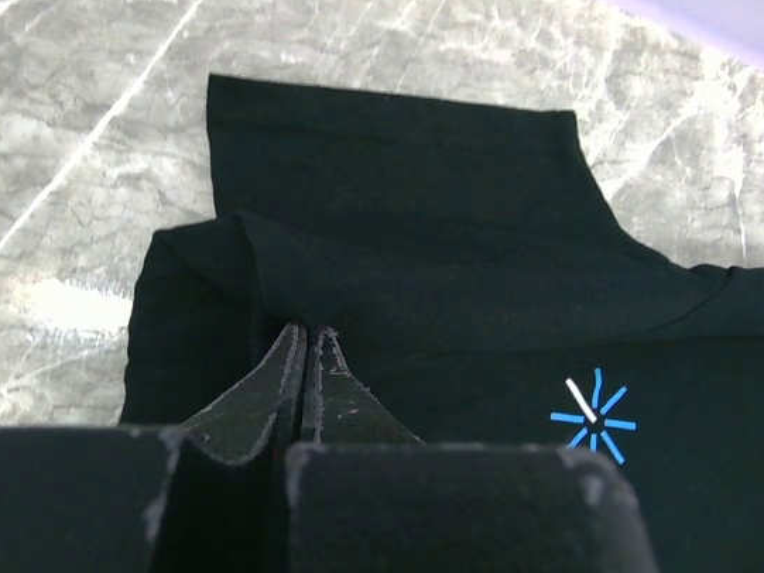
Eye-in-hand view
To push the logo at <598, 424> off the farther of the photo's left and right edges, which side of it do I poke, left or right? -> right
Does the right half of the photo contain less or more of the logo at <598, 424> than the left half? -> more
